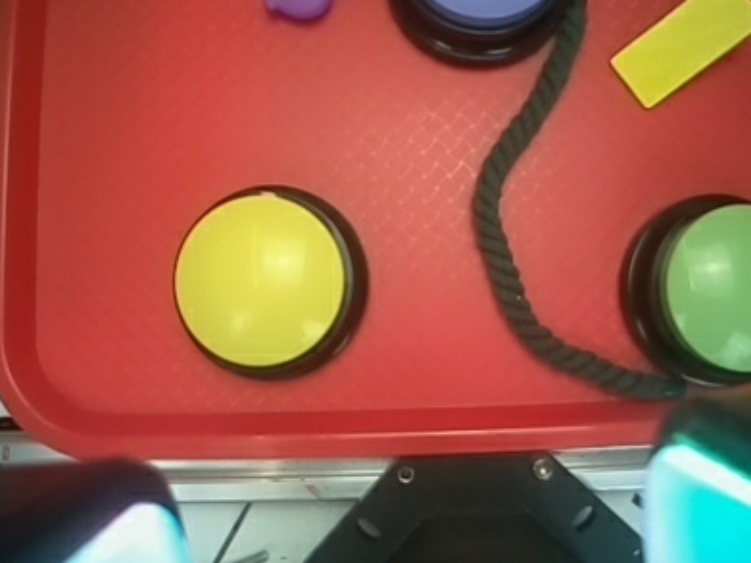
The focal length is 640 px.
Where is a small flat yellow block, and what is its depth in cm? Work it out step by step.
Position in the image: (686, 39)
Edge pixels: (667, 14), (708, 67)
Size in pixels = sqrt((708 - 667)^2 + (67 - 14)^2) = 67 px
Actual size ≈ 3.2 cm
Depth = focal length * actual size / size in pixels = 640 * 3.2 / 67 = 30.6 cm
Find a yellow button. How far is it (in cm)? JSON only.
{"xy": [264, 279], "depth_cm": 25.7}
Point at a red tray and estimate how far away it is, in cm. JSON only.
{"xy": [93, 50], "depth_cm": 30.2}
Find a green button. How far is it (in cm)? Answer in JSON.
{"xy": [740, 287], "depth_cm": 25.7}
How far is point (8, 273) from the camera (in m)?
0.279
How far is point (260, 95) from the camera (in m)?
0.302
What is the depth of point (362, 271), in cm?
28.2
